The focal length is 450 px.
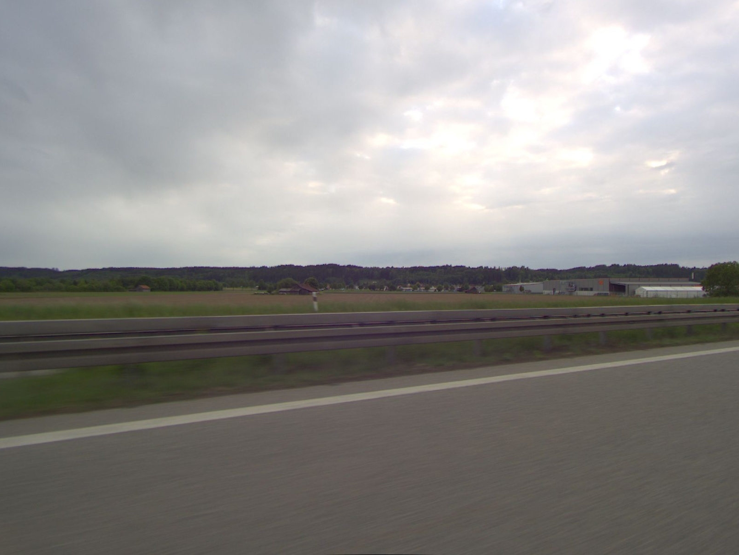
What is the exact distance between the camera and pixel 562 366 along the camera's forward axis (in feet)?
25.7

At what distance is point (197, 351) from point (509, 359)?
5.34 metres

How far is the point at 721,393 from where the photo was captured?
607 cm

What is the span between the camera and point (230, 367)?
23.5 feet

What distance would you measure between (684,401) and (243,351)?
5798 mm

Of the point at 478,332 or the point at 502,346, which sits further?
the point at 502,346

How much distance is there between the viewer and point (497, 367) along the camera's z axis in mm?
7649

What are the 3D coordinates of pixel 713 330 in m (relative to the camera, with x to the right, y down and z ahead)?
(10.38, 1.54, 13.41)

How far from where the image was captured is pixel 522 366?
25.9 feet

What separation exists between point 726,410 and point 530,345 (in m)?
4.66

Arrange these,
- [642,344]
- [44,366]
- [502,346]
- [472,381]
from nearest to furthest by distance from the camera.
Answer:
1. [44,366]
2. [472,381]
3. [502,346]
4. [642,344]

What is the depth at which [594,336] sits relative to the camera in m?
11.5

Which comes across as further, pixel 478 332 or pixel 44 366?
pixel 478 332

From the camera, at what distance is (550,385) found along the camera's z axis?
6442mm

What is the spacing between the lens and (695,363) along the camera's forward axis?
841 cm

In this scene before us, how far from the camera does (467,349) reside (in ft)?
29.6

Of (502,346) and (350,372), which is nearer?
(350,372)

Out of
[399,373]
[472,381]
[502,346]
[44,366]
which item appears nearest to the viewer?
[44,366]

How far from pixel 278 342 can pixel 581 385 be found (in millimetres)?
4416

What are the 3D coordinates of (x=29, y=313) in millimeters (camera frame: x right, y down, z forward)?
(-13561, 1368, 18547)

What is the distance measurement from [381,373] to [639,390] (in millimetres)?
3656

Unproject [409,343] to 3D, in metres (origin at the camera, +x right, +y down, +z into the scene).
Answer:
(0.68, 1.06, 7.63)

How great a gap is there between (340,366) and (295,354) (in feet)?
3.00
